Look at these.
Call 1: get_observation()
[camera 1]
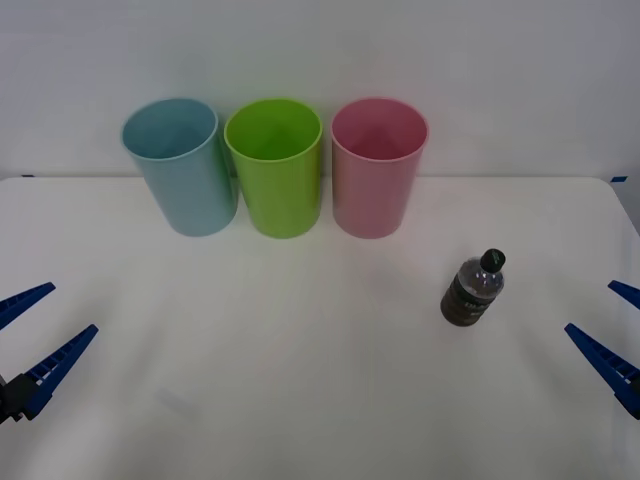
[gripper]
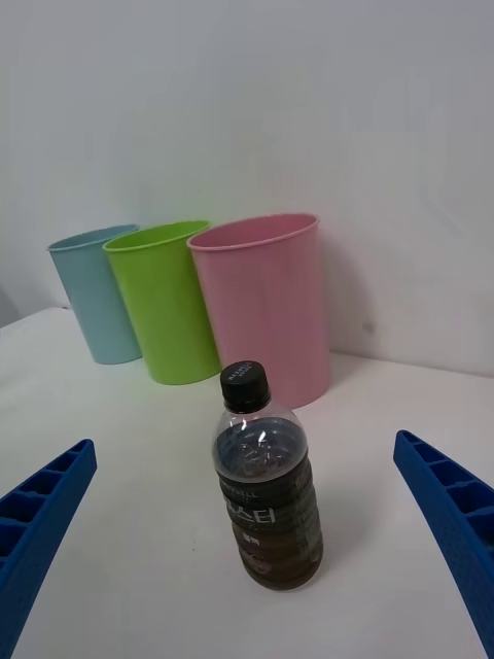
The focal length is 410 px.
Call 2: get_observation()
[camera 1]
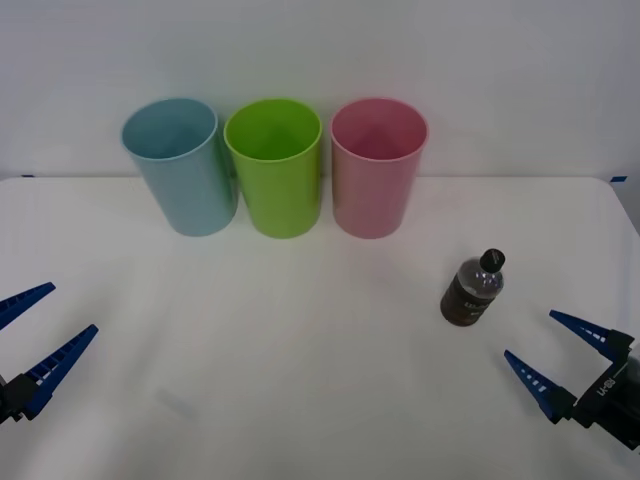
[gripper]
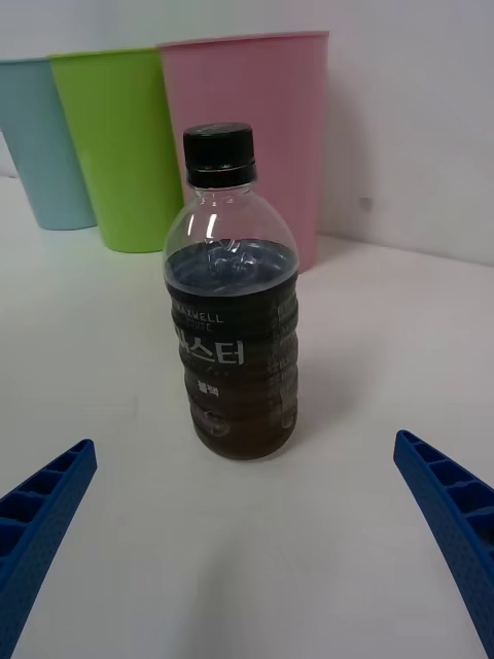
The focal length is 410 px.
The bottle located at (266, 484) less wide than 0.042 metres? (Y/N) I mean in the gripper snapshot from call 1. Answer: N.
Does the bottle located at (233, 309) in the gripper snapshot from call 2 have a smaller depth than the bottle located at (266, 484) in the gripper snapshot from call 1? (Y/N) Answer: Y.
